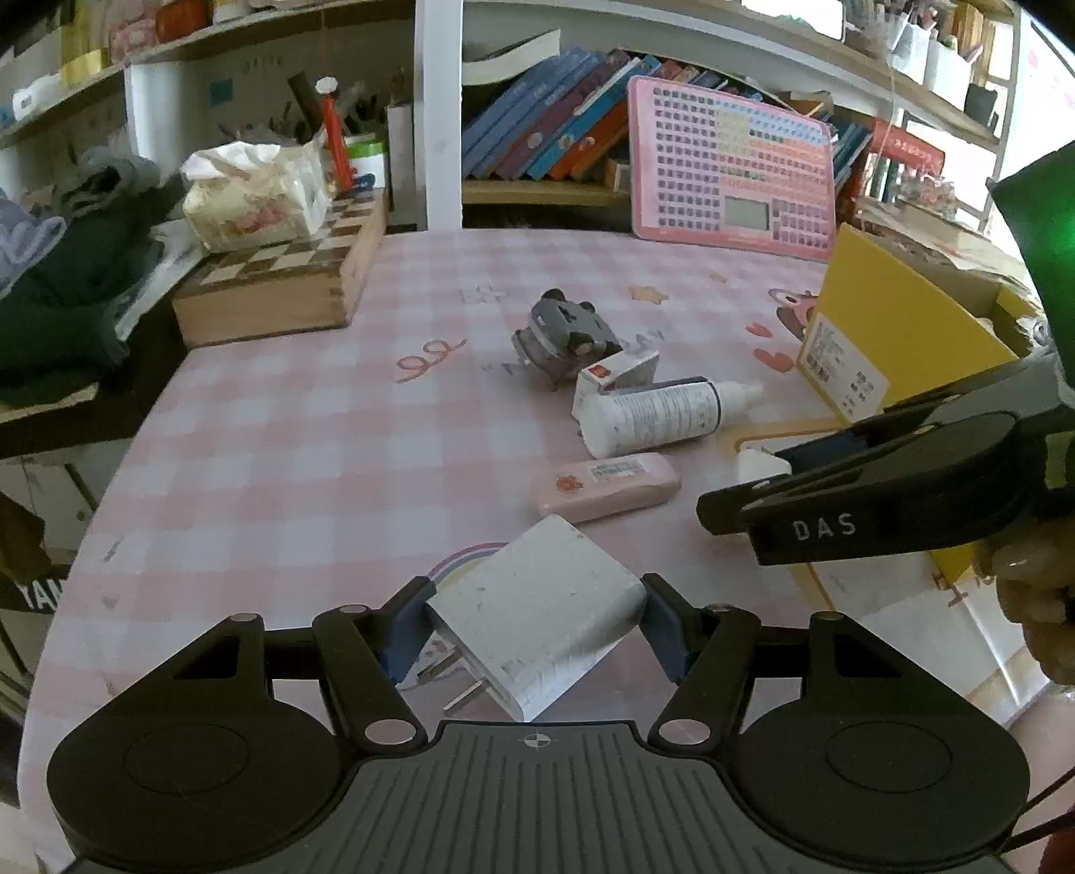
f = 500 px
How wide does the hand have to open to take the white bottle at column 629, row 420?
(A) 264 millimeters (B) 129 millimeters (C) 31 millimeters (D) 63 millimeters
C
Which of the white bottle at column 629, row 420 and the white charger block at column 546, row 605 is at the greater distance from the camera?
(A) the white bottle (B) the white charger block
A
